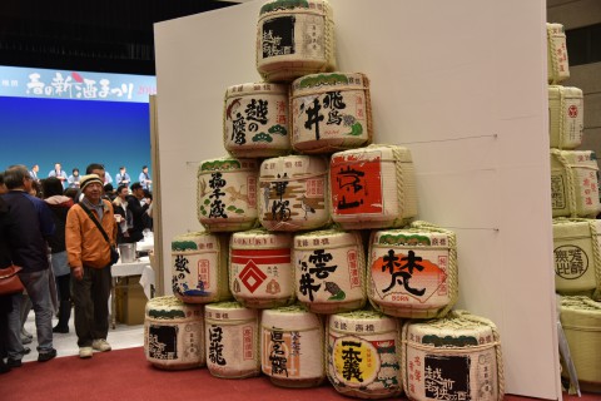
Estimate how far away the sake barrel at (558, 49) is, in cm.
383.4
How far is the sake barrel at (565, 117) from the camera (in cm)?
377.3
